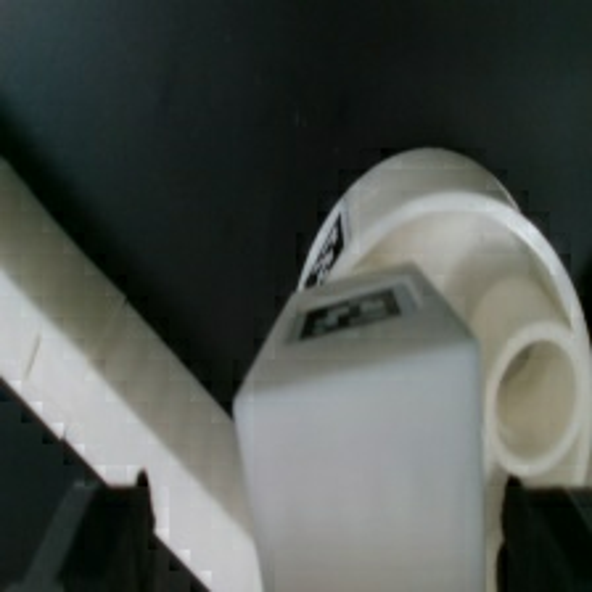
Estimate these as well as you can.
Question: How far from the camera would you say the spot at pixel 347,99 is?
Answer: The camera depth at the spot at pixel 347,99 is 0.14 metres.

Question: How far from the camera would you say the spot at pixel 162,96 is?
Answer: The camera depth at the spot at pixel 162,96 is 0.15 metres.

Question: How far from the camera would you say the spot at pixel 77,218 is?
Answer: The camera depth at the spot at pixel 77,218 is 0.16 metres.

